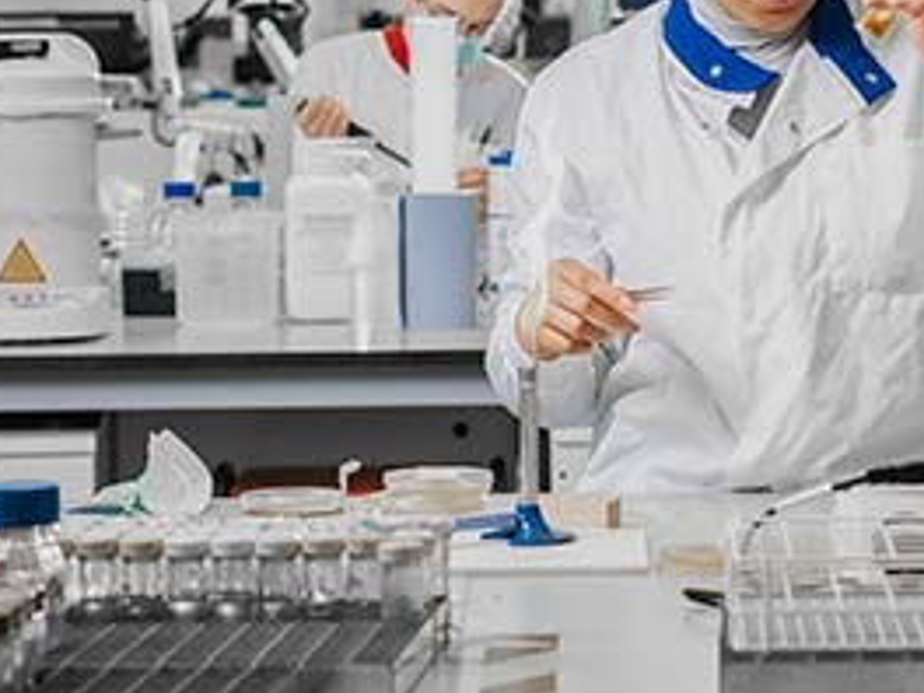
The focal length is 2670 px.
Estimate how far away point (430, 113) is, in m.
4.582
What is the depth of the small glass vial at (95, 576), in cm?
198.4
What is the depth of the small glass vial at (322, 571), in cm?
197.1
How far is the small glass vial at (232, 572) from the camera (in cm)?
197.9
